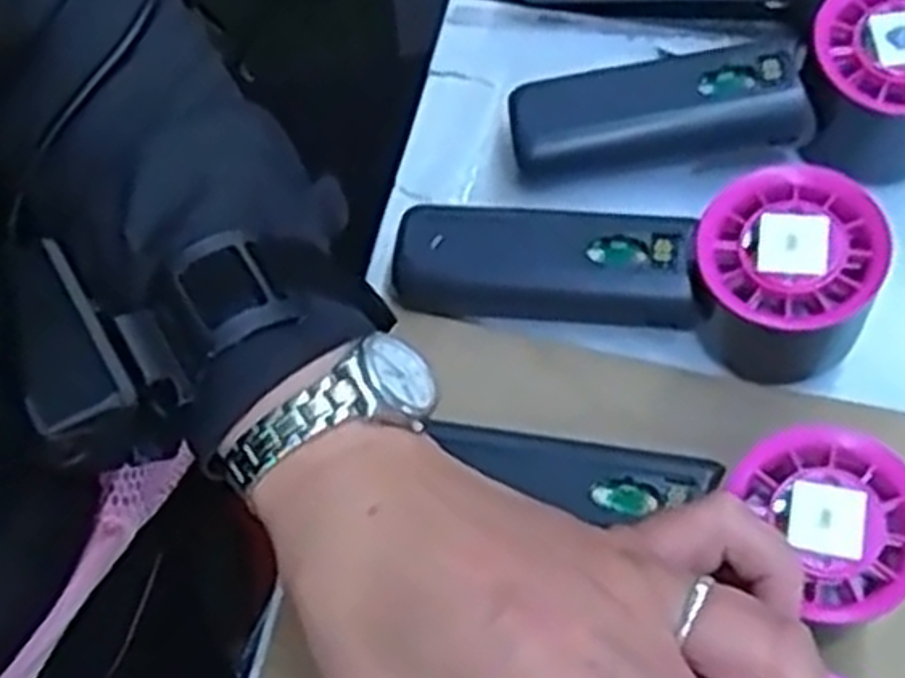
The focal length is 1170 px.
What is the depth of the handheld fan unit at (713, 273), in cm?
39.5
